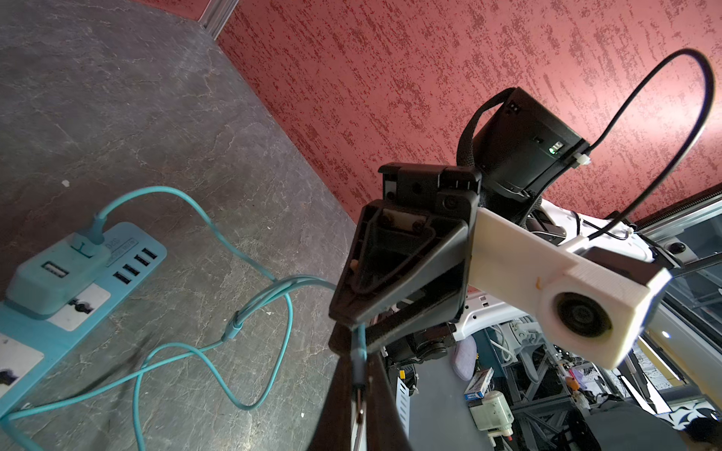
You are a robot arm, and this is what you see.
In this image, is the blue power strip seen at (58, 332) less than 600 millimetres from the tips of the fingers?

Yes

how far the teal adapter seen at (61, 271) from gripper fingers
[mm]

202 millimetres

